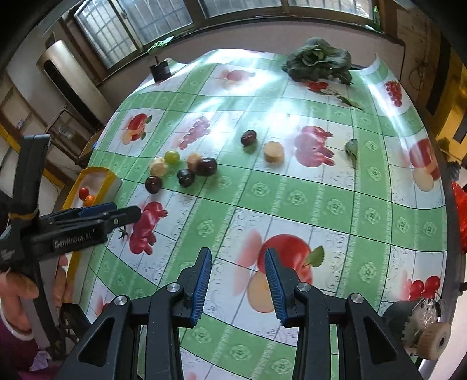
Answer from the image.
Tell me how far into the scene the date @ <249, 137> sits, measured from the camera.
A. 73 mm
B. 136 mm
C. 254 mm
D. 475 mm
C
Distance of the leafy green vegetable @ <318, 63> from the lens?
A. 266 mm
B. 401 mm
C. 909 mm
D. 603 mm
A
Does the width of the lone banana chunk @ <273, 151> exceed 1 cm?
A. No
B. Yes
B
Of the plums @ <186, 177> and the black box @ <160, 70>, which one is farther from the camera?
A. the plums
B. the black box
B
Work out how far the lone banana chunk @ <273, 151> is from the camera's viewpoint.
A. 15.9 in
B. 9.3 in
B
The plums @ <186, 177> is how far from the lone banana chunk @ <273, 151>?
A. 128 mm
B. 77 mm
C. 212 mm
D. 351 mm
A
